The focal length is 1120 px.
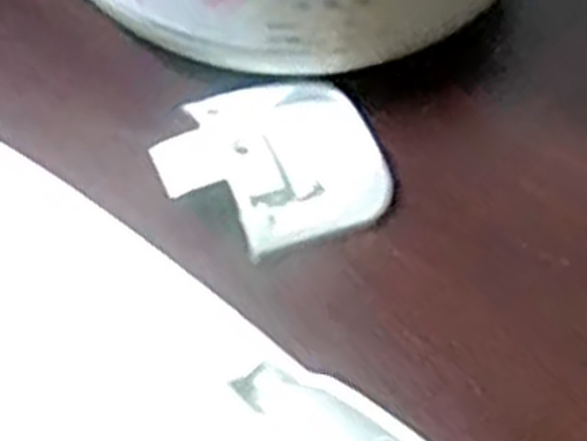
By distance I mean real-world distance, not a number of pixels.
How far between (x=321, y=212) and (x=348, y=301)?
3.5cm

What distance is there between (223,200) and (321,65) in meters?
0.065

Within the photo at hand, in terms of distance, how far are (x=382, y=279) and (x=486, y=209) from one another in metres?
0.053

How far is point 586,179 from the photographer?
1.414 ft

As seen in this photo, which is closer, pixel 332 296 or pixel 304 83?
pixel 332 296

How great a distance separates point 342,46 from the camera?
0.409 meters

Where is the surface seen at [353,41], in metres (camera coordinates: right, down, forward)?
(0.021, -0.064, 0.408)

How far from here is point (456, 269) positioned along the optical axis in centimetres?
40.4

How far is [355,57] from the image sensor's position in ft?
1.377

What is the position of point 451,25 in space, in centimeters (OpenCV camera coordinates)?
(6.1, -7.5, 44.2)

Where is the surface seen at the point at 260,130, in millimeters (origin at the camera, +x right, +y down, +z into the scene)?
(-12, -32, 409)

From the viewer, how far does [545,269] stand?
40.9 centimetres

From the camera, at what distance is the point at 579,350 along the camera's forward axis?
1.290 feet

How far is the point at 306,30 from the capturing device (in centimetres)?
40.1

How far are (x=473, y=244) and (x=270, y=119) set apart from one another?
0.087m

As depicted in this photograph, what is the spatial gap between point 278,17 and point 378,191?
0.073m

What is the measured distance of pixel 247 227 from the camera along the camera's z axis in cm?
39.2

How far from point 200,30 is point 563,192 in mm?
148

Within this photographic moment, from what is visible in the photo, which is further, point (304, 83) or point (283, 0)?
point (304, 83)

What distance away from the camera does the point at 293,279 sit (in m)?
0.388
